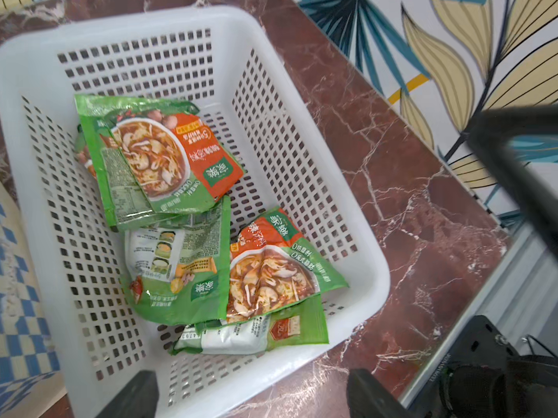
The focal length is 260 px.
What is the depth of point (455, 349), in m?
0.333
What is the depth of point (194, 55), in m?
0.319
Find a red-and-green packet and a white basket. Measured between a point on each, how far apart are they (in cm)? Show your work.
Red-and-green packet: pixel (275, 265), depth ≈ 27.6 cm
White basket: pixel (129, 24), depth ≈ 27.1 cm
Gap across the image ≈ 28.1 cm
Depth gap = 27.6 − 27.1 = 0.5 cm
Straight-line distance = √(gap across the image² + depth gap²) = √(28.1² + 0.5²) = 28.1 cm
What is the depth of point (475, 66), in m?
0.388
